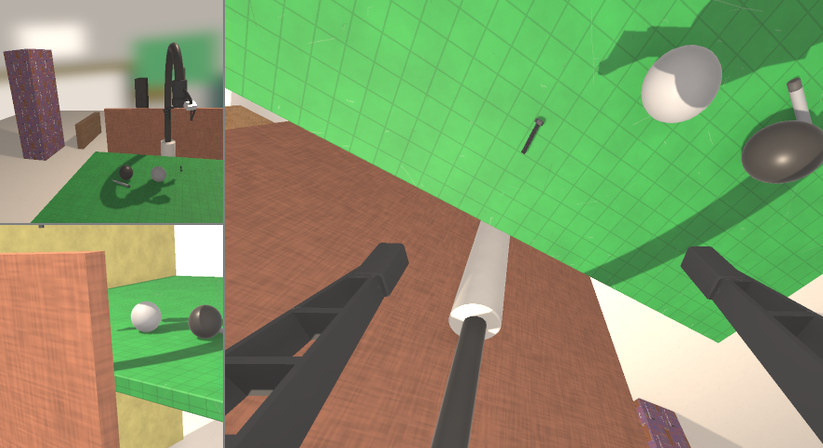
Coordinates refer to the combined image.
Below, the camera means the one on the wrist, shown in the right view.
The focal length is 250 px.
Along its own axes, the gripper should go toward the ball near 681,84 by 13.1 cm right and 5.1 cm up.
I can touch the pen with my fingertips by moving 29.3 cm right, 3.4 cm up and 22.8 cm forward.
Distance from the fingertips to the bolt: 23.1 cm.
